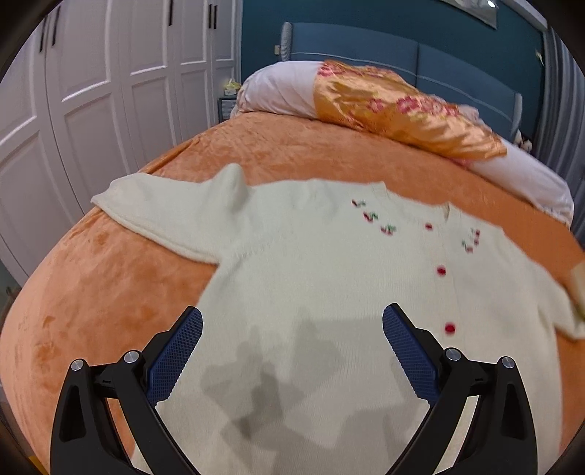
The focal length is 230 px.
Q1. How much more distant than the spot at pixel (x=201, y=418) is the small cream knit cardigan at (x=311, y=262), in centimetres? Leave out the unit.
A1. 12.1

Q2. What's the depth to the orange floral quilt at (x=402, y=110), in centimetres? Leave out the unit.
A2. 58.1

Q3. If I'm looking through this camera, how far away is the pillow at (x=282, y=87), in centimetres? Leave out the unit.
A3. 68.6

